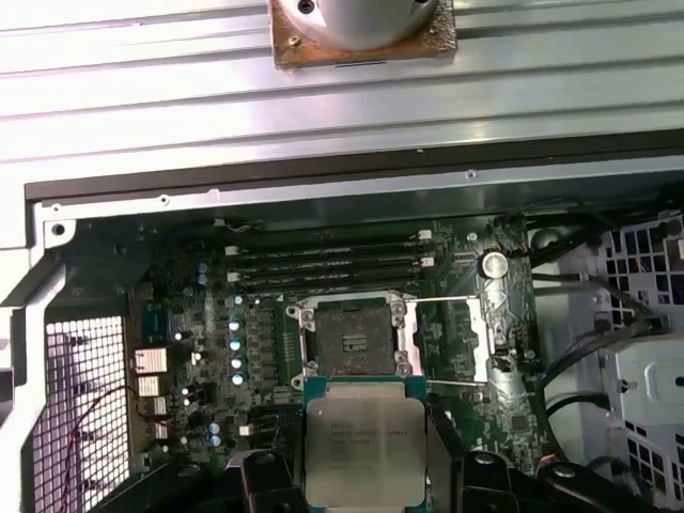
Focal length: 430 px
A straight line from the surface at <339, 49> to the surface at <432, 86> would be 9 cm long.
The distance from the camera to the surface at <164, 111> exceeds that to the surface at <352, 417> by 21 cm.
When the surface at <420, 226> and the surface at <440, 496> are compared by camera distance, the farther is the surface at <420, 226>.
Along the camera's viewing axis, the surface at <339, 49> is 36 cm out.
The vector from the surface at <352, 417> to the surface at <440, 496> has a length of 4 cm.
